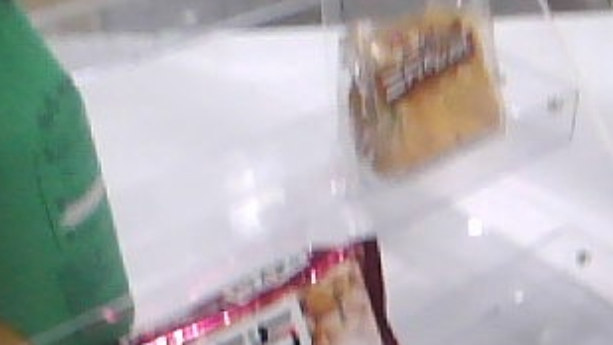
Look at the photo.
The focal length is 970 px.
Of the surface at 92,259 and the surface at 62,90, the surface at 92,259 is lower.
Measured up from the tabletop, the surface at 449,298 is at 0 mm.
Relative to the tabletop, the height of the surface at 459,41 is 173 mm.
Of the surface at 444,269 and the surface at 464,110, the surface at 464,110 is higher.
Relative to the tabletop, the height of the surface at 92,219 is 167 mm.
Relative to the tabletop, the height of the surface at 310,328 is 108 mm.
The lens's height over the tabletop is 381 mm.
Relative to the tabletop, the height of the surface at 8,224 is 179 mm.
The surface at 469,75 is 153 mm above the tabletop.
